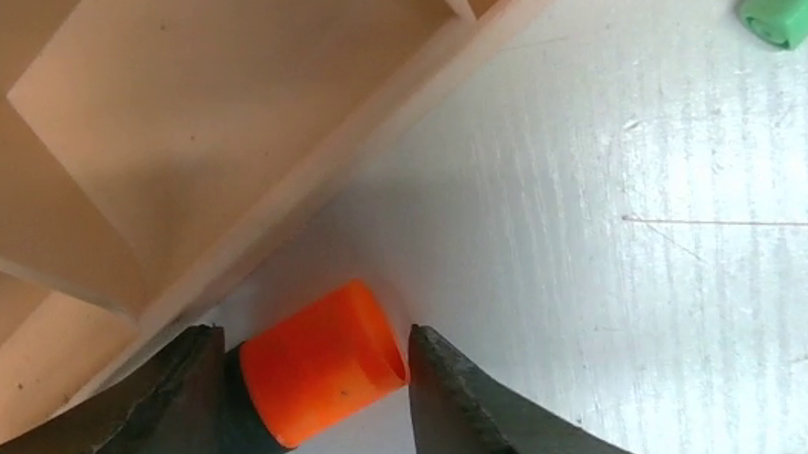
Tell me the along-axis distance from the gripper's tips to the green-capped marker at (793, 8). 0.9 inches
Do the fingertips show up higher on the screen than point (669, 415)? yes
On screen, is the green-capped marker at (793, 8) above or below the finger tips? above
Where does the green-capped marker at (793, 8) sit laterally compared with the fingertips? 3.2 inches to the right
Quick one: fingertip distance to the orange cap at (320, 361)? 0.3 inches
